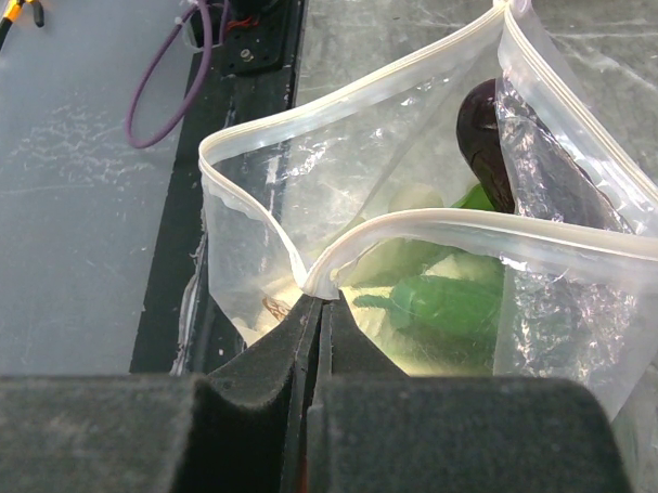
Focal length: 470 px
Q: please estimate depth for the spot at pixel 576,150
Give it in m. Answer in JSON.
A: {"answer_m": 0.150}
Q: In terms of distance to the camera, which is greater: the spot at pixel 304,329 or the spot at pixel 336,256? Answer in JSON.
A: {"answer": "spot at pixel 336,256"}
Q: Compare the depth of the zip-top bag at 567,308 and the spot at pixel 402,114. Which is farther? Answer in JSON.
A: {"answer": "spot at pixel 402,114"}
Q: What is the distance between the camera and the spot at pixel 494,68? Give it in m. Answer in JSON.
A: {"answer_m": 0.189}
Q: Which is nearer to the camera, would you say: the spot at pixel 629,331 or the spot at pixel 362,335? Answer in JSON.
A: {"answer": "spot at pixel 362,335"}
